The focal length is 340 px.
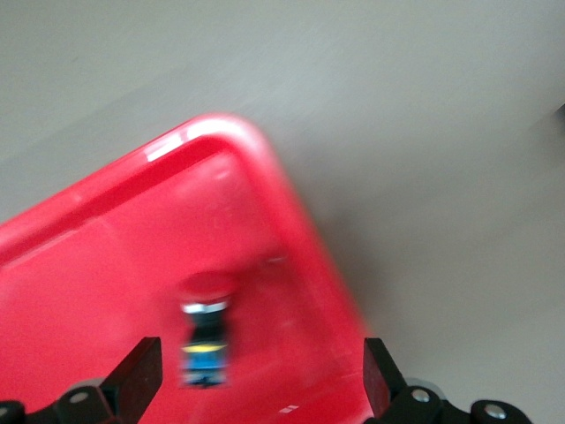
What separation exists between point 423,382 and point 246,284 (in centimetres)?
17.0

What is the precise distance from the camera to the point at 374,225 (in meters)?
0.256

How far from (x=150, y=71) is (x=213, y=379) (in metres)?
0.216

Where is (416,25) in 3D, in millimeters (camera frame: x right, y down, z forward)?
(88, -129, 229)

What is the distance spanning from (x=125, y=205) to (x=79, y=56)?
102mm

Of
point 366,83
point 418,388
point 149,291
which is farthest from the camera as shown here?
point 149,291

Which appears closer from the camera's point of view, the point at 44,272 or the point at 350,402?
the point at 44,272

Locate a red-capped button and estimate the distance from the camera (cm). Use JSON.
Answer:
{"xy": [205, 328], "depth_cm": 24.8}

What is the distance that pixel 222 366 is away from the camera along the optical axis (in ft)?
0.808

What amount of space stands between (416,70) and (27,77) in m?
0.261

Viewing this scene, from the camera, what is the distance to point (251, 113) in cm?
23.6

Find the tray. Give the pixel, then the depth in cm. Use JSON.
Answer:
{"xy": [106, 256], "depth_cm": 25.0}

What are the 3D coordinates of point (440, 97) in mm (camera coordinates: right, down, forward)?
(109, -83, 239)

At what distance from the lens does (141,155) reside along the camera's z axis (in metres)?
0.211

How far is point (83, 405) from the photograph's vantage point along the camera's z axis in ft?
0.326

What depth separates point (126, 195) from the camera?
234mm

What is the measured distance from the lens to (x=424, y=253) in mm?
262

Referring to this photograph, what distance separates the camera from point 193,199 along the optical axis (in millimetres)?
244
